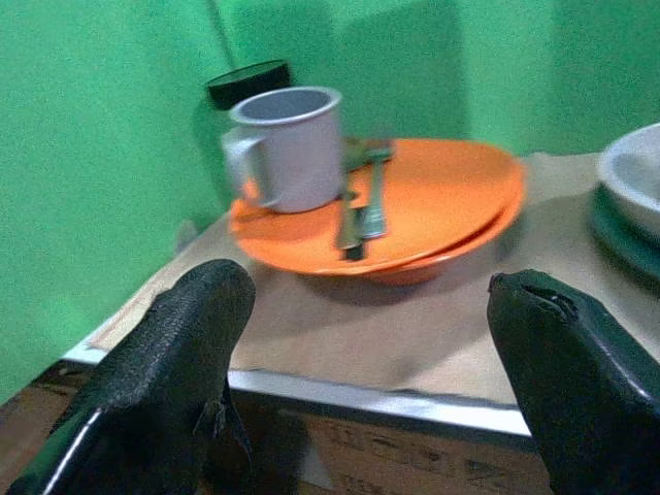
Prompt: depth of pixel (508,376)
A. 93 mm
B. 200 mm
Response: A.

Prompt: Which one is deeper in the image, pixel (468,383) or pixel (282,126)?
A. pixel (282,126)
B. pixel (468,383)
Response: A.

Prompt: Hey, which is nearer the camera, pixel (633,149) or pixel (578,397)?
A. pixel (578,397)
B. pixel (633,149)
Response: A.

Prompt: Between pixel (333,359) and pixel (600,356), which is at greater depth?
A. pixel (600,356)
B. pixel (333,359)
Response: B.

